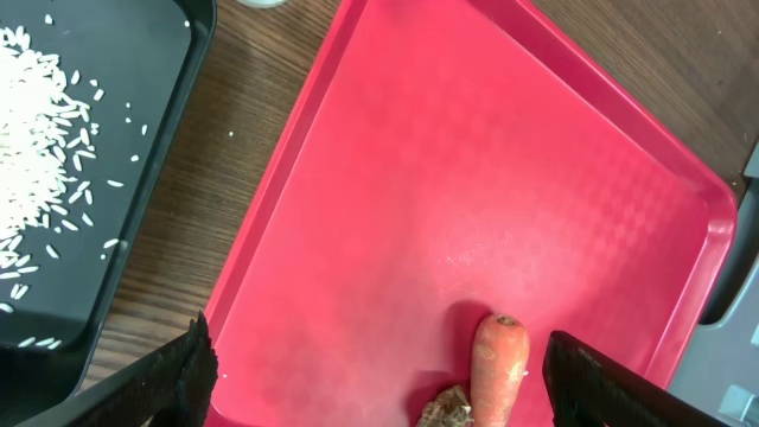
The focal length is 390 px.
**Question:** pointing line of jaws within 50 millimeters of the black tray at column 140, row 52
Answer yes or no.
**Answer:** no

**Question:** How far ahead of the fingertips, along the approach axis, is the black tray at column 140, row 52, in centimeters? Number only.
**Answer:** 11

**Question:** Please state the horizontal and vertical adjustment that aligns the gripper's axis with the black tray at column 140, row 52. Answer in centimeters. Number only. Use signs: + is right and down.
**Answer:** (-10, -6)

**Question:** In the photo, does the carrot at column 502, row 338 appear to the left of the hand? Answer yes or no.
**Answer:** no

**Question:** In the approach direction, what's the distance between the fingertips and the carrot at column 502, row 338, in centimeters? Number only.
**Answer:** 11

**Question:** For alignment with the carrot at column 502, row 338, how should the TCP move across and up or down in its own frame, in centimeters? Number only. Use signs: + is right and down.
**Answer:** (8, 10)

